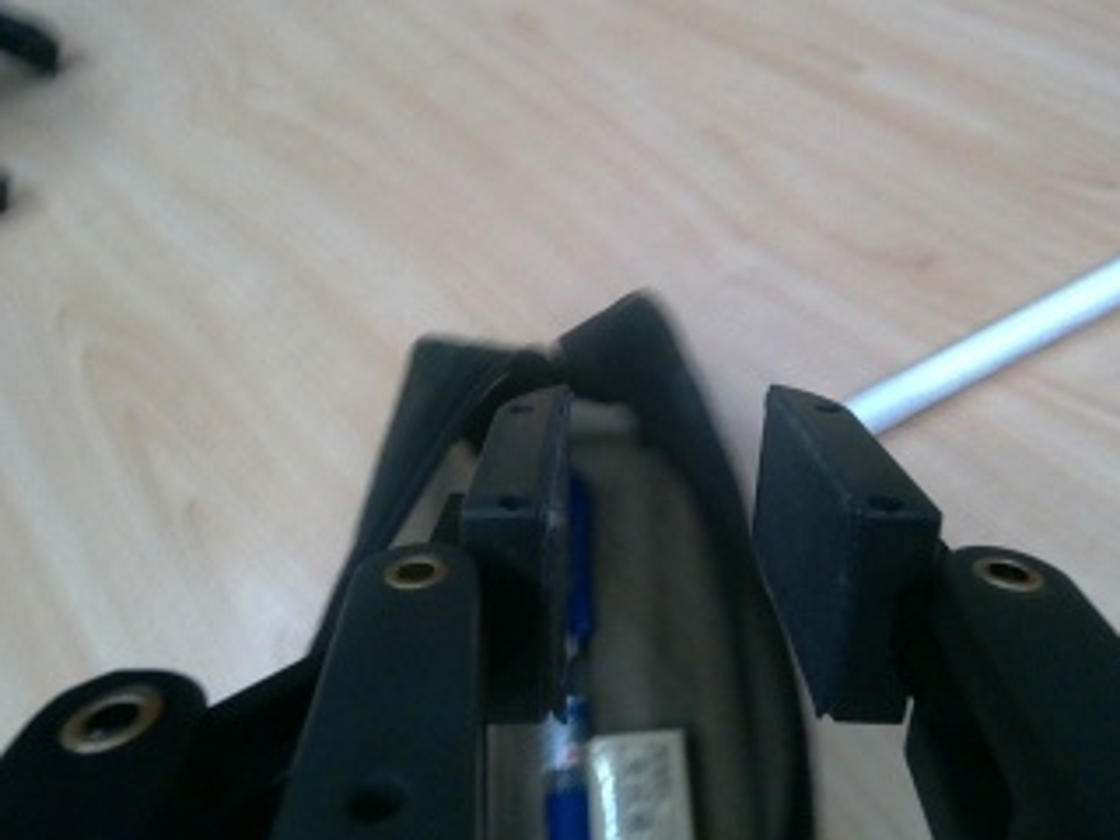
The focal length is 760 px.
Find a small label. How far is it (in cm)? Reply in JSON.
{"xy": [642, 778], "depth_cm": 17.9}
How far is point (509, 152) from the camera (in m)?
0.297
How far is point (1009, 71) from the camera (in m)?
0.275
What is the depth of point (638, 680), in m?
0.194
